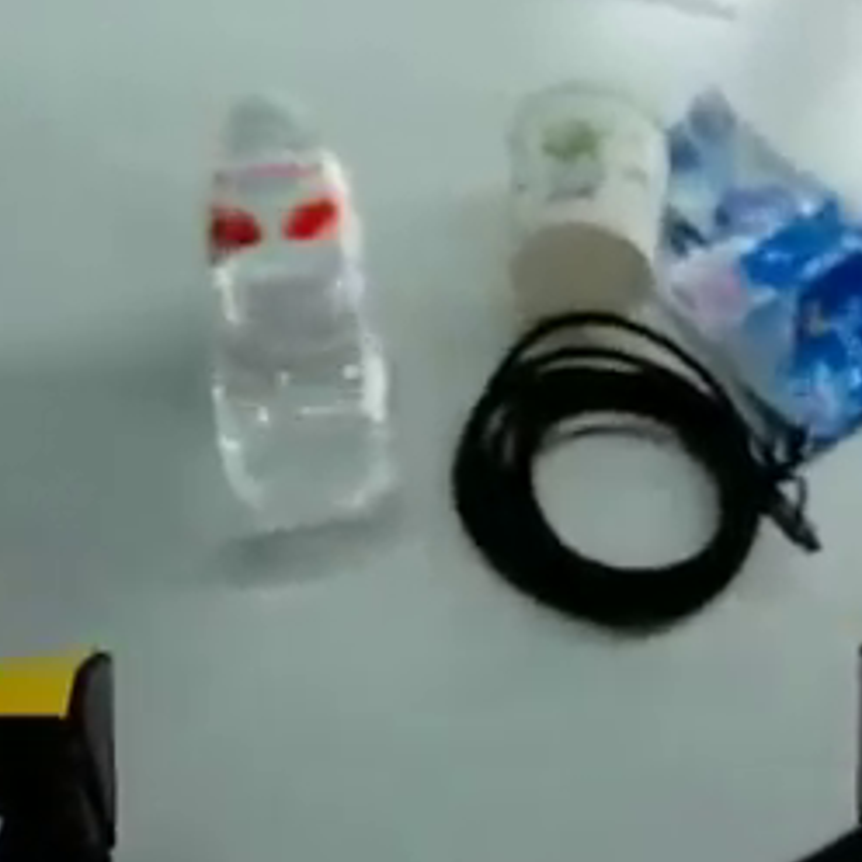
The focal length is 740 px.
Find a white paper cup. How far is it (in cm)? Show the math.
Location: (582, 140)
Opposite edges: (512, 201), (662, 201)
Size in the image = 662 - 512 = 150 px
True size ~ 5.7 cm
Depth = focal length * true size / size in the image = 740 * 5.7 / 150 = 28.1 cm
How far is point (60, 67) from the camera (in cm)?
34.9
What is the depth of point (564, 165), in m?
0.27
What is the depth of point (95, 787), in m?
0.07
